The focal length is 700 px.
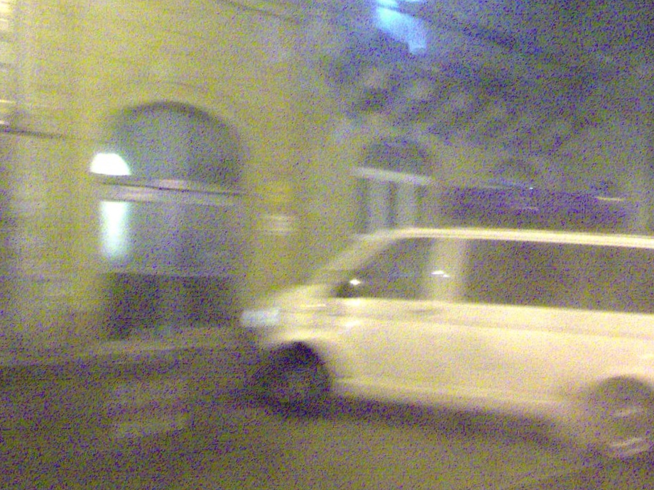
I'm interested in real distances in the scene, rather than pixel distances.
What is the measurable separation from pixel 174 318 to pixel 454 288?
6032mm

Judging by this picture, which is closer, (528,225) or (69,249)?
(528,225)

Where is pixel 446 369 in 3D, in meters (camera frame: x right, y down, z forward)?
(1.10, 1.09, 6.33)

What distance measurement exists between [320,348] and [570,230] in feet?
8.49

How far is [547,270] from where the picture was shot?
6158 millimetres

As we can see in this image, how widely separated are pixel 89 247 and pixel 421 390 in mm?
5797

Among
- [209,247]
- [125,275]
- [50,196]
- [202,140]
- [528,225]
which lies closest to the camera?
[528,225]

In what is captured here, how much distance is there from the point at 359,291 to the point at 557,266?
1836 mm

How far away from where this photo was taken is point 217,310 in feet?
38.1

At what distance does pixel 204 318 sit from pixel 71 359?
231 cm

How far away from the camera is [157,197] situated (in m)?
11.1

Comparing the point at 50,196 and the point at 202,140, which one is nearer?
the point at 50,196

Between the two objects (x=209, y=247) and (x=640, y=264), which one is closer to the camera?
(x=640, y=264)

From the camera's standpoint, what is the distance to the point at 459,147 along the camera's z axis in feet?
45.6

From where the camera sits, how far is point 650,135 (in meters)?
18.5

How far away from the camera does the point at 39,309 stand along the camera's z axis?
9.81 metres

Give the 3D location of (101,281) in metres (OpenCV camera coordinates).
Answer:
(-3.28, 0.54, 10.60)

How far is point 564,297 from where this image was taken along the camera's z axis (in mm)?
6090

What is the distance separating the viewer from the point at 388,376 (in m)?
6.56

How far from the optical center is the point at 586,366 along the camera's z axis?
19.4ft

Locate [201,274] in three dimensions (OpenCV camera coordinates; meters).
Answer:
(-2.00, 0.47, 11.49)

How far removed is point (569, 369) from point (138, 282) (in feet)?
23.1

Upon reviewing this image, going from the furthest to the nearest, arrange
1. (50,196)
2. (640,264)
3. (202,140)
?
(202,140) → (50,196) → (640,264)
